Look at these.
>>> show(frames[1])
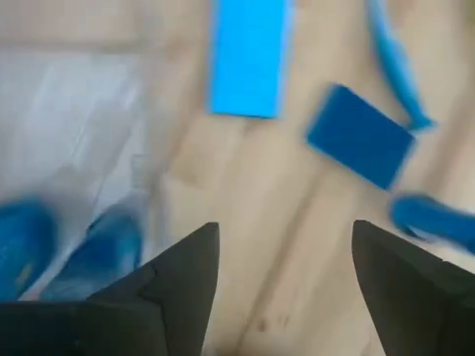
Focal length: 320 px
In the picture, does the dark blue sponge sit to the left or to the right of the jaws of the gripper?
right
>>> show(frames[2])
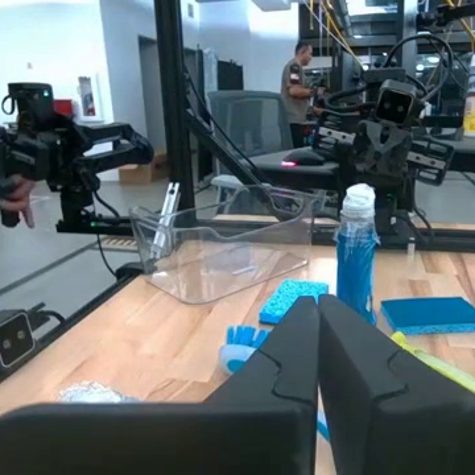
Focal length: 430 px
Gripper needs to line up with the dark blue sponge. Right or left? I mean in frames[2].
right
